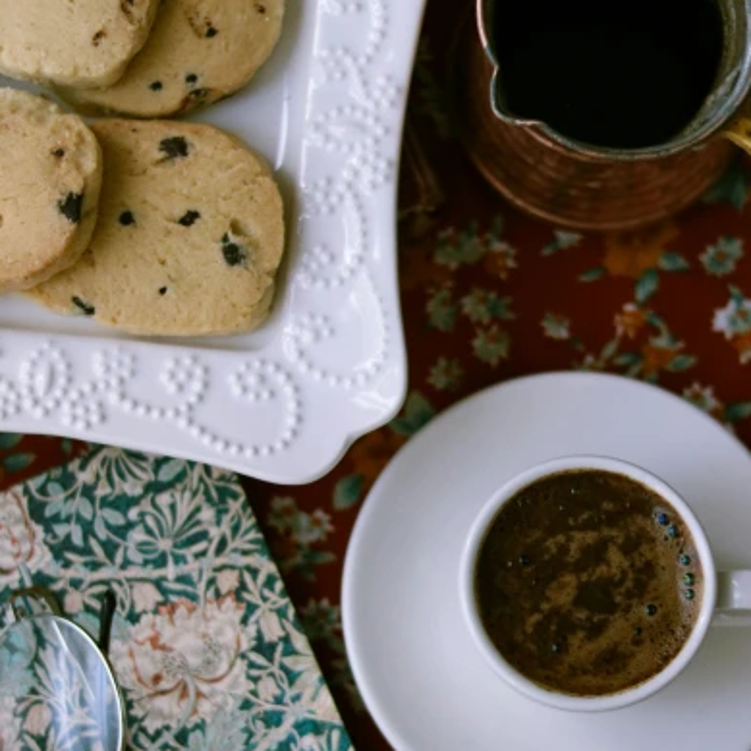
Operator: To grasp the shortbread cookie at [176, 234], what opening width is needed?
Robot: It measures about 0.055 m.
Operator: For this image, determine the depth of the shortbread cookie at [176, 234].
Robot: 0.476 m or so.
